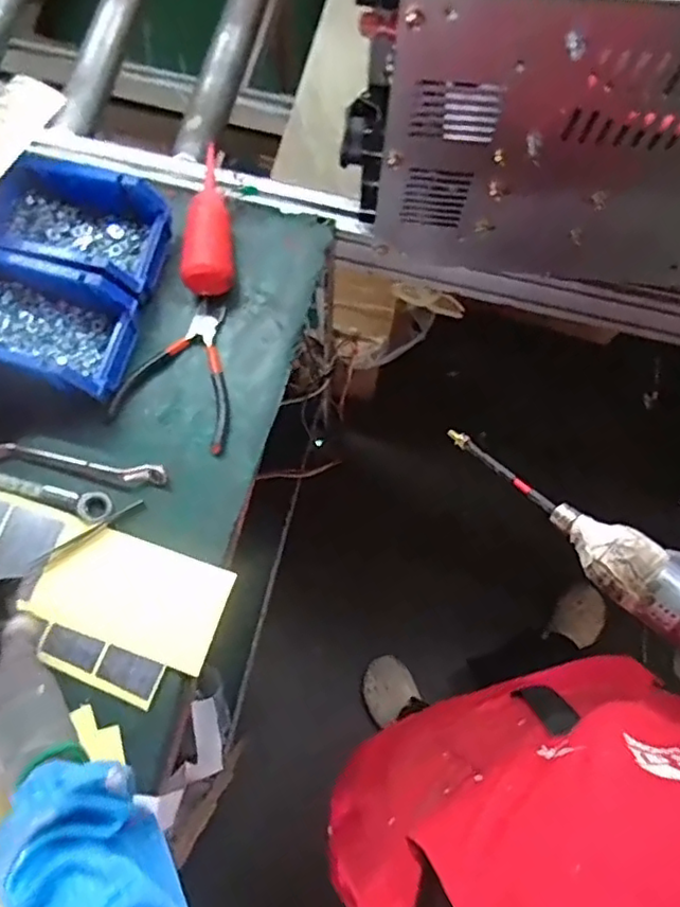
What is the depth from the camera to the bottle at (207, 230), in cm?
65.0
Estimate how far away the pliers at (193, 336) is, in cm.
62.8
